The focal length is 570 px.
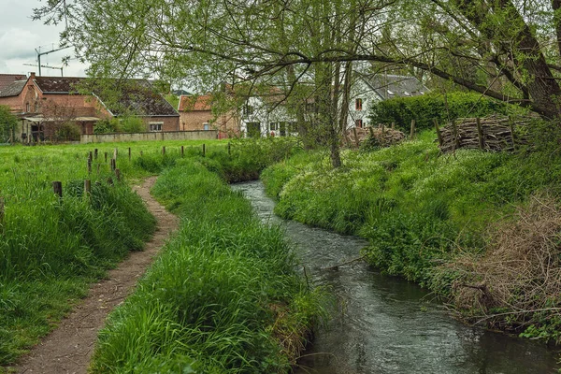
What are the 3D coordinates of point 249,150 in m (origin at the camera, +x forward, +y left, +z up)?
(15.55, 0.85, 1.01)

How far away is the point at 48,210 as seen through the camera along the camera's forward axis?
9492mm

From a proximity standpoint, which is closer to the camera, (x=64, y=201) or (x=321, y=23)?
(x=64, y=201)

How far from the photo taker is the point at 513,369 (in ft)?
23.7

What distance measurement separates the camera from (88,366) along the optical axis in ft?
19.6

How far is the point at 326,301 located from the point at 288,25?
6166 mm

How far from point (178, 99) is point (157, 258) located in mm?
4424

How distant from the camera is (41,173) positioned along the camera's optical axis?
1723 centimetres

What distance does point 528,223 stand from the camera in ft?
30.5

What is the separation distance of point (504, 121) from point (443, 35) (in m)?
8.53

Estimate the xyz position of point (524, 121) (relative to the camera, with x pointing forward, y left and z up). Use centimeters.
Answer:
(1407, -600, 162)

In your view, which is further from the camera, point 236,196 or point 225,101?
point 236,196

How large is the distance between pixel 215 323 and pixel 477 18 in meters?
7.70

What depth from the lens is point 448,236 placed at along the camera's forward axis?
38.4ft

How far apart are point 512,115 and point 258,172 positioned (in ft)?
64.8

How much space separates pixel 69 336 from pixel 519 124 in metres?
12.1

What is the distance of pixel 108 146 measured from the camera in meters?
41.6

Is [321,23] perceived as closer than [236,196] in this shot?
Yes

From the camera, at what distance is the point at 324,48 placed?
12508mm

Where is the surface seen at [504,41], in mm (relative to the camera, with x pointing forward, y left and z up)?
(9969, -3908, 2537)

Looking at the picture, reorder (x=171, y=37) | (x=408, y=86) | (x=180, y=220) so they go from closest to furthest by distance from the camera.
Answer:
(x=171, y=37), (x=180, y=220), (x=408, y=86)

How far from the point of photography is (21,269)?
7.99 m

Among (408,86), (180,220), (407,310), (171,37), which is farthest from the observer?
(408,86)
